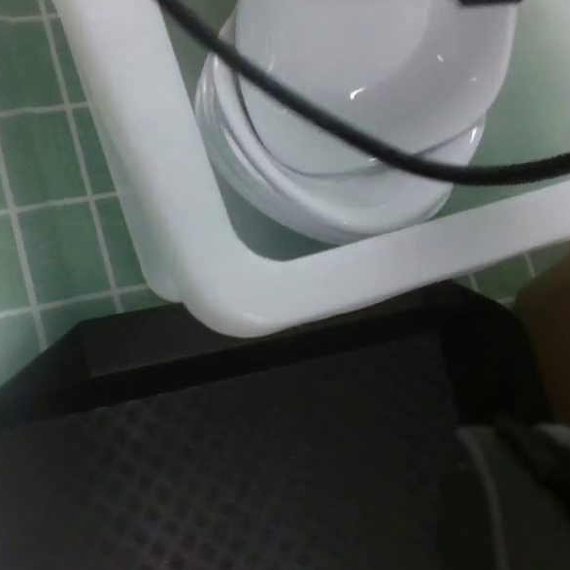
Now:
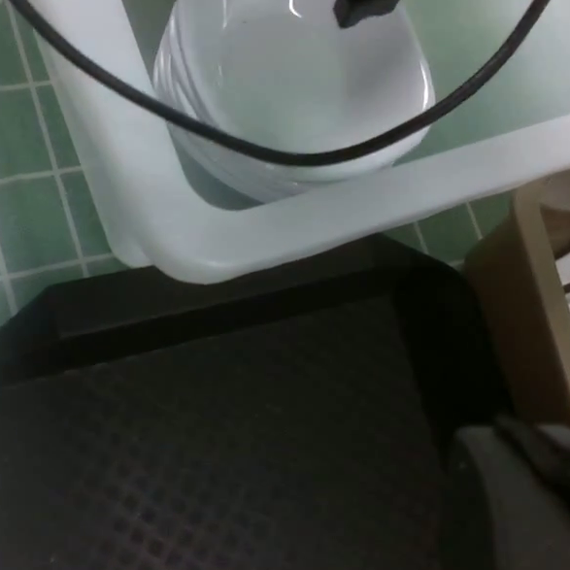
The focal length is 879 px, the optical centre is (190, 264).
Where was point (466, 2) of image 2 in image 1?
[523, 23]
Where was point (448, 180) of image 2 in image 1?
[509, 228]
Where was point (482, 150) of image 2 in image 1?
[546, 195]
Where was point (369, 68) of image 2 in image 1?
[421, 96]
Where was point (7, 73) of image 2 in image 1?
[43, 94]
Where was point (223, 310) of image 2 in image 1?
[261, 348]
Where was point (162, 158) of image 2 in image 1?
[205, 203]
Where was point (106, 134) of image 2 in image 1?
[146, 177]
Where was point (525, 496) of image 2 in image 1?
on the gripper
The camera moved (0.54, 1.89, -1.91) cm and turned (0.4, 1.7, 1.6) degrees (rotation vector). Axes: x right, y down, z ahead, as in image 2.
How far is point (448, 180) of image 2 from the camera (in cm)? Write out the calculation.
Same point in image 1: (509, 228)
Lens distortion: small
Without the rotation = (509, 228) rotated by (-0.4, -1.7, -1.6) degrees = (479, 226)
Disparity in y = 226 - 180 = 46 px
Pixels from centre = 226 - 264 = -38 px
Depth = (focal length * move down - pixels from centre * move ahead) / disparity = (879 * 1.89 - (-38) * (-1.91)) / 46 = (1661.31 - 72.58) / 46 = 1588.73 / 46 = 34.5 cm
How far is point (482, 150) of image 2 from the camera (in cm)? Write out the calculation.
Same point in image 1: (546, 195)
Lens distortion: small
Without the rotation = (546, 195) rotated by (-0.4, -1.7, -1.6) degrees = (514, 192)
Disparity in y = 192 - 150 = 42 px
Pixels from centre = 192 - 264 = -72 px
Depth = (focal length * move down - pixels from centre * move ahead) / disparity = (879 * 1.89 - (-72) * (-1.91)) / 42 = (1661.31 - 137.52) / 42 = 1523.79 / 42 = 36.3 cm
